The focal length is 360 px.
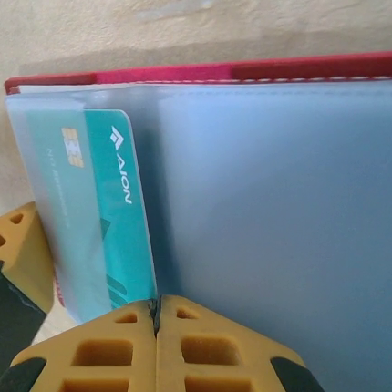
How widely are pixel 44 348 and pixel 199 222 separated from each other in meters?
0.043

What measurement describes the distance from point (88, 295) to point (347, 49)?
0.360 feet

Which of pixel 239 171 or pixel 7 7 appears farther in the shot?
pixel 7 7

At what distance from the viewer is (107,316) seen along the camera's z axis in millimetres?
79

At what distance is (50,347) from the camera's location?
0.065 meters

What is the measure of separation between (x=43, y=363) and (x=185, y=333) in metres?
0.027

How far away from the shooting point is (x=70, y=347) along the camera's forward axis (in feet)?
0.215

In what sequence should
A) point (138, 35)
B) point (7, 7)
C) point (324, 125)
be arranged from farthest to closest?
point (7, 7) > point (138, 35) > point (324, 125)

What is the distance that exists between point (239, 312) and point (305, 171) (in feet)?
0.137

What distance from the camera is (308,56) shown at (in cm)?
6.5

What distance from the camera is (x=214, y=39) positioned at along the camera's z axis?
76 millimetres

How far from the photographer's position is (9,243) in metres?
0.118

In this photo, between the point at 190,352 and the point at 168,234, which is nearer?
the point at 190,352

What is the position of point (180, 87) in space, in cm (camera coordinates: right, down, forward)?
(-0.3, -2.4, 7.9)

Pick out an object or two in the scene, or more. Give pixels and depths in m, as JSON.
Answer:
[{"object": "teal card", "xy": [106, 215], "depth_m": 0.101}, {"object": "open red wallet", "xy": [277, 68], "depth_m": 0.068}]

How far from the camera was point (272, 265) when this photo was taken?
0.080 meters

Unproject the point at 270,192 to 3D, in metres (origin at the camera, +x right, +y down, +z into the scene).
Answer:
(0.015, -0.001, 0.073)

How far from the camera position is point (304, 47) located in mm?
65
